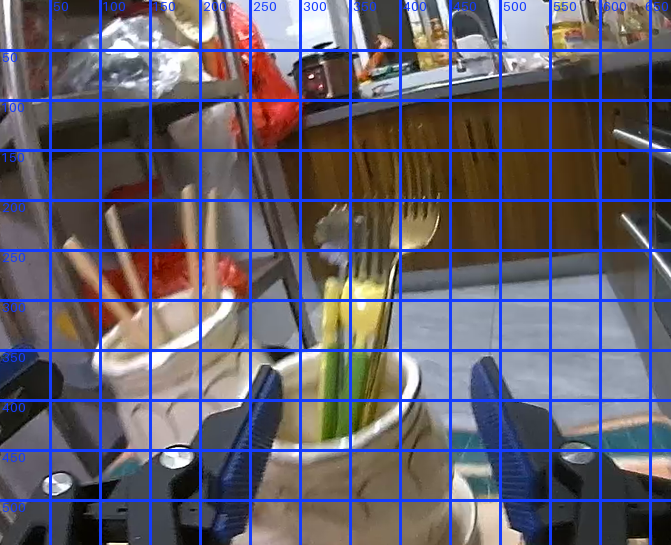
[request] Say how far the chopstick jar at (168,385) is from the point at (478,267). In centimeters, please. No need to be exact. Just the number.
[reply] 154
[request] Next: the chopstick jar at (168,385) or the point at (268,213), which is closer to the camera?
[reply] chopstick jar at (168,385)
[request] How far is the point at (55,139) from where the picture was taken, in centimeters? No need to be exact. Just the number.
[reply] 77
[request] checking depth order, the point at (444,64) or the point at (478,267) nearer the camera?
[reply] point at (478,267)
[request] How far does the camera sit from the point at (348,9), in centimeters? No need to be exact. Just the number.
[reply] 198
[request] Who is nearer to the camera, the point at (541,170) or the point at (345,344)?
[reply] point at (345,344)
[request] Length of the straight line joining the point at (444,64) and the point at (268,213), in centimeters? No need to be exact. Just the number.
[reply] 138
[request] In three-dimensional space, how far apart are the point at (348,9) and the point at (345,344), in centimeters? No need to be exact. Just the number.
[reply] 228
